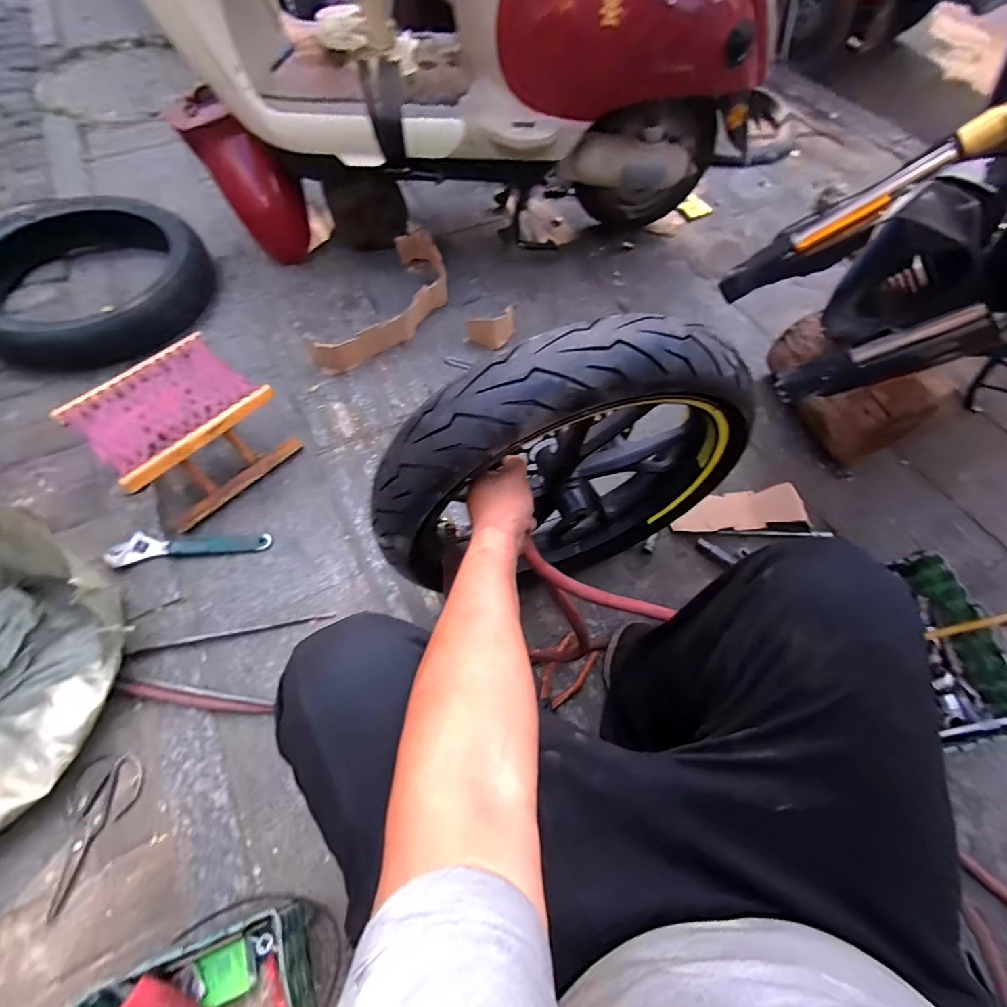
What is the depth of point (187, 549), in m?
0.89
